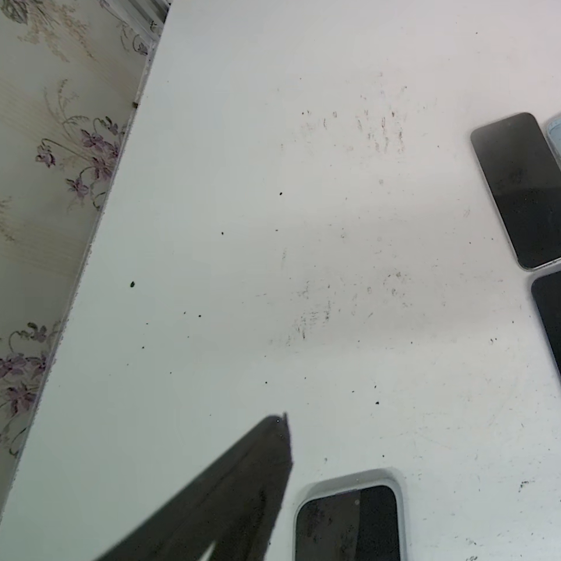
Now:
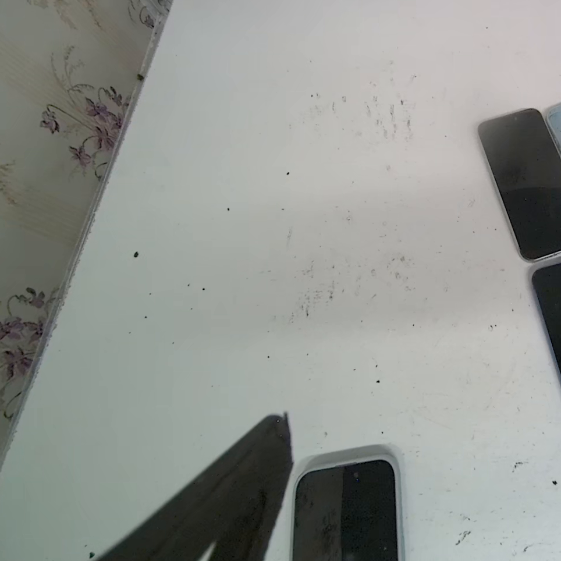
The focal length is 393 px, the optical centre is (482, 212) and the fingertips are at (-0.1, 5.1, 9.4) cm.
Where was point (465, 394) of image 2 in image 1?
[467, 412]
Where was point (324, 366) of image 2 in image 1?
[322, 389]
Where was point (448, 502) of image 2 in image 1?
[453, 526]
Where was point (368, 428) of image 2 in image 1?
[368, 452]
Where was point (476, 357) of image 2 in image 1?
[476, 372]
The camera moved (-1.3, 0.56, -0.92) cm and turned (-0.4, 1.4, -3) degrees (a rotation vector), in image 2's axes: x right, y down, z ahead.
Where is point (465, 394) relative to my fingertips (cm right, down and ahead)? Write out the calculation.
Match in image 1: (467, 412)
Lens distortion: small
Without the rotation = (467, 412) rotated by (0.4, -1.4, 3) degrees = (447, 408)
Shift in x = 447 - 465 = -18 px
Pixels from centre = 447 - 482 = -35 px
Depth = (focal length × move right - pixels from centre × move ahead) / shift = (393 × (-1.3) - (-35) × (-0.92)) / (-18) = (-510.9 - 32.2) / (-18) = -543.1 / (-18) = 30.2 cm
Right of the camera ≈ -1.3 cm
Down from the camera ≈ 13.0 cm
Offset = (right, down, depth) - fingertips = (-1.3, 13.0, 30.2) - (-0.1, 5.1, 9.4) = (-1.2, 7.9, 20.8) cm
Between the fingers? no
